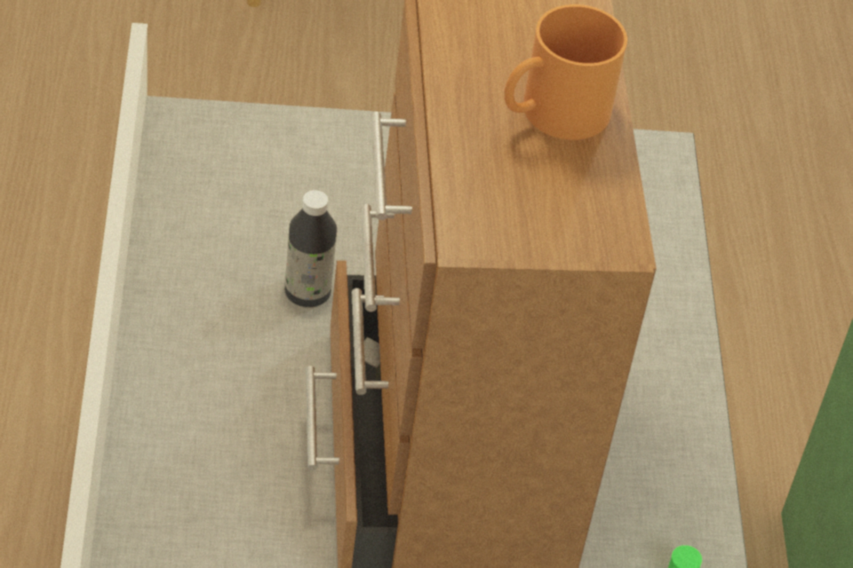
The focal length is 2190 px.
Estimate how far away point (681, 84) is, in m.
4.416
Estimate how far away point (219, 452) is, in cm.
258.0
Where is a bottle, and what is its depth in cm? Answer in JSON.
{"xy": [311, 252], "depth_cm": 267.1}
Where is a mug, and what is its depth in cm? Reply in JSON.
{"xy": [566, 84], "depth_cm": 212.5}
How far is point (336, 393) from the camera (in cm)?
256.7
